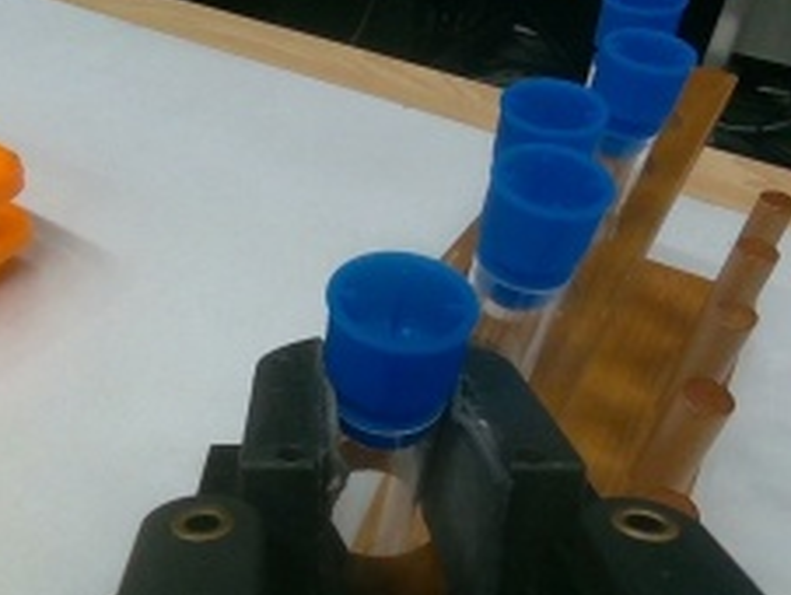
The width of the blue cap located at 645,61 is 0.015 meters.
